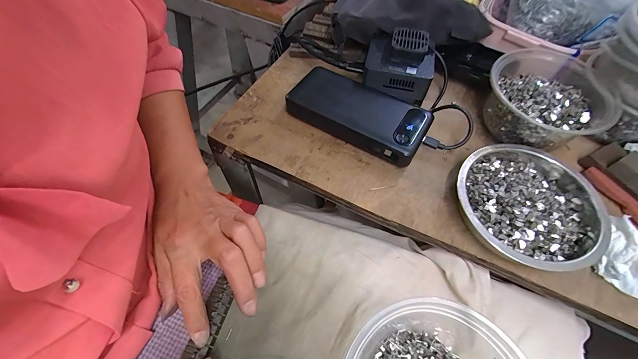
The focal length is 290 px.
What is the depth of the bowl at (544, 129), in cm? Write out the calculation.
Opposite edges: (482, 107), (621, 107)
True size ~ 14.8 cm
Size in the image = 621 - 482 = 139 px
Distance = focal length * true size / size in the image = 290 * 14.8 / 139 = 30.9 cm
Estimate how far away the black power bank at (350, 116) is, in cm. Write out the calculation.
Opposite edges: (297, 84), (422, 143)
True size ~ 15.8 cm
Size in the image = sqrt((422 - 297)**2 + (143 - 84)**2) = 138 px
Distance = focal length * true size / size in the image = 290 * 15.8 / 138 = 33.2 cm
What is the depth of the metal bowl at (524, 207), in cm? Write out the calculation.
Opposite edges: (462, 162), (605, 252)
True size ~ 15.6 cm
Size in the image = sqrt((605 - 462)**2 + (252 - 162)**2) = 169 px
Distance = focal length * true size / size in the image = 290 * 15.6 / 169 = 26.8 cm
